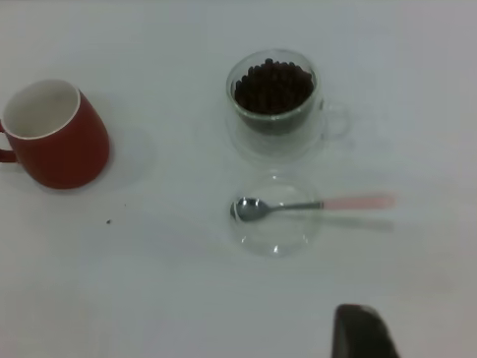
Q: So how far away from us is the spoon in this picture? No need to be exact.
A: The spoon sits about 570 millimetres away.
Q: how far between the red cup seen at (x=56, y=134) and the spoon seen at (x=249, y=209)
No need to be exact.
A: Somewhere around 193 millimetres.
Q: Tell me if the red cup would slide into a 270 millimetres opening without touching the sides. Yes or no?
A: yes
